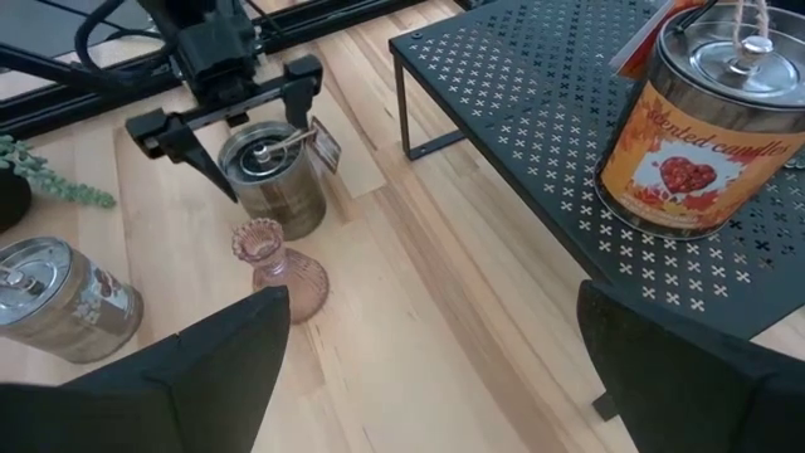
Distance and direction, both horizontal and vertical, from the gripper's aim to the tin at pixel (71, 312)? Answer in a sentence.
For the TCP to aim directly at the tin at pixel (71, 312), the required in-plane correction is 259 millimeters to the left and 112 millimeters down.
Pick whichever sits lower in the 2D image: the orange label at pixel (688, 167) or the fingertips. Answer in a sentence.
The fingertips are lower in the 2D image.
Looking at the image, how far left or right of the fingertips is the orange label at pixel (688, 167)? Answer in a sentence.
Measured left/right from the fingertips, the orange label at pixel (688, 167) sits 123 millimeters to the right.
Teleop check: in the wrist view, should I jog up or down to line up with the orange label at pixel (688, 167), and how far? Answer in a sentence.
In the wrist camera image, the vertical offset of the orange label at pixel (688, 167) from the gripper's pointing line is 16 millimeters up.
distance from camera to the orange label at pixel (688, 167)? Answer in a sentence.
In camera coordinates, the orange label at pixel (688, 167) has a depth of 187 millimeters.
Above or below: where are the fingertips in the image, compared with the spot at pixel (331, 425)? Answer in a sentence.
In the image, the fingertips are above the spot at pixel (331, 425).
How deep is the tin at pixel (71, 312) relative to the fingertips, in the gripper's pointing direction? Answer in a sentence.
The axial distance from the jaws to the tin at pixel (71, 312) is 168 millimeters.
